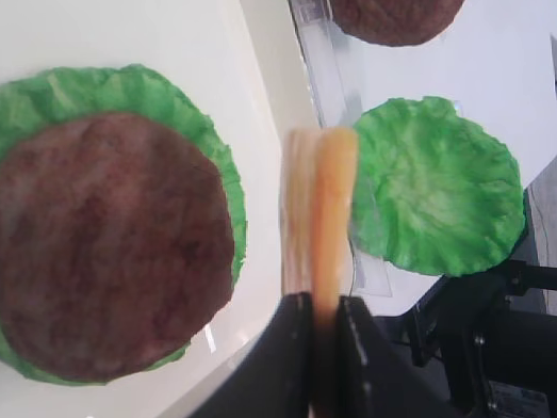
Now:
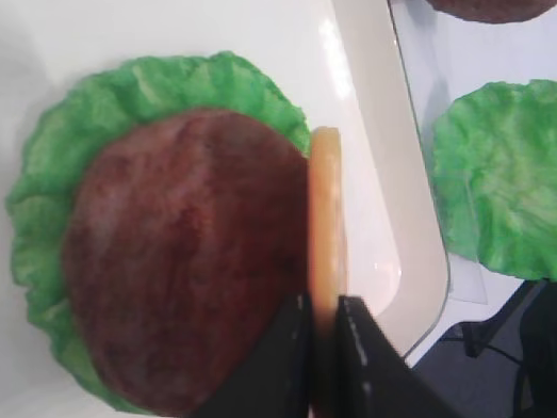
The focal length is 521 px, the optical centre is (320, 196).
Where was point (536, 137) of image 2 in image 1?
[430, 146]
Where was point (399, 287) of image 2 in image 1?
hidden
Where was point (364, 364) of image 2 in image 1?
on the gripper
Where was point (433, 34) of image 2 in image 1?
[348, 55]
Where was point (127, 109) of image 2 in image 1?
[42, 112]
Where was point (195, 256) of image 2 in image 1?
[97, 239]
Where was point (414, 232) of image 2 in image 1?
hidden
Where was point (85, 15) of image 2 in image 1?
[7, 29]
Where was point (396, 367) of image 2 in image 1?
on the gripper
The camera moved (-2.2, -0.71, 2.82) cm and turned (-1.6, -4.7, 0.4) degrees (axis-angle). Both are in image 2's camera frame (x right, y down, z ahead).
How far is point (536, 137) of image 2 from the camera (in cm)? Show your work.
In image 1: (430, 146)
Lens distortion: small
Without the rotation = (430, 146) rotated by (1.6, 4.7, -0.4) degrees = (476, 129)
Parallax in x = 476 - 536 = -60 px
Pixels from centre = 476 - 320 = 156 px
Depth = (focal length * move right - pixels from centre * move ahead) / parallax = (521 * (-2.2) - 156 * 2.82) / (-60) = (-1146.2 - 439.92) / (-60) = -1586.12 / (-60) = 26.4 cm
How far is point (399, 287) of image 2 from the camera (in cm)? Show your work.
In image 1: hidden, so can't triangulate
Depth ≈ 28.5 cm
